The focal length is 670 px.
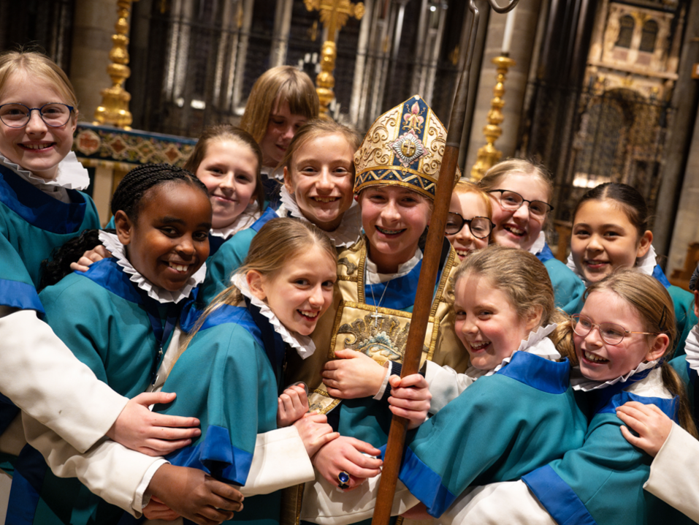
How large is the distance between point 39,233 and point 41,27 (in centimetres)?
1004

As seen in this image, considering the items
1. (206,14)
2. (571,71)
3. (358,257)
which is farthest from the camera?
(206,14)

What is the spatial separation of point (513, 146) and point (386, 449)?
7287 mm

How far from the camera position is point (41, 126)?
1988mm

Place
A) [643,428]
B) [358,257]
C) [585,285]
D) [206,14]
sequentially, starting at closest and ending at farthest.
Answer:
[643,428], [358,257], [585,285], [206,14]

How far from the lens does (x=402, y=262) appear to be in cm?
217

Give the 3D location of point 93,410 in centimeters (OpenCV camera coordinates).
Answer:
(-65, 38, 174)

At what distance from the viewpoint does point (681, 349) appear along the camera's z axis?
8.12 ft

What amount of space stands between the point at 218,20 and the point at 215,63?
2072mm

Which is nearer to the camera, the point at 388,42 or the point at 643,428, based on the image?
the point at 643,428

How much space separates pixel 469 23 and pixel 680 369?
123 centimetres

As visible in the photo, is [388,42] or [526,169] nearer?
[526,169]

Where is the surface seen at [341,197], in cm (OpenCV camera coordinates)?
(-3, -22, 229)

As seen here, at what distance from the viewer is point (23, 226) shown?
1.99 meters

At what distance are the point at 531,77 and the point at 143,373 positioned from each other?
1244 centimetres

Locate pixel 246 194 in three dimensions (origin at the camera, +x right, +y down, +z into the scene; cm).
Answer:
(-40, -26, 262)

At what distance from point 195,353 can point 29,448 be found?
610 mm

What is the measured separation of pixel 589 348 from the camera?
5.94 ft

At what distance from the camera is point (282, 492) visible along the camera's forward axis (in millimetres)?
1885

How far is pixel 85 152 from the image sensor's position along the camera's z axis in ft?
16.2

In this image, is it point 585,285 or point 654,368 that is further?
point 585,285

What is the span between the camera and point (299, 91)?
298 cm

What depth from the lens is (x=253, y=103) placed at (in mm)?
3032
